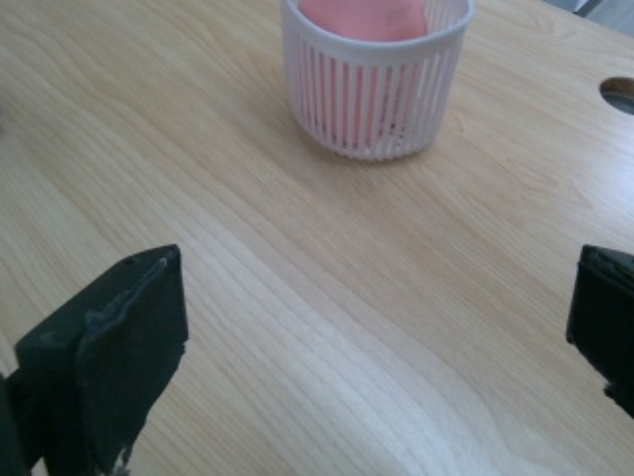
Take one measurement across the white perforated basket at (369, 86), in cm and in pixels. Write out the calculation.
Real size ≈ 9.9 cm
Opposite edges: (286, 79), (450, 79)
Size in pixels = 450 − 286 = 164 px
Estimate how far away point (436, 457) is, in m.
0.189
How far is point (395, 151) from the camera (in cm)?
27.7
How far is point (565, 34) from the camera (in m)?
0.388
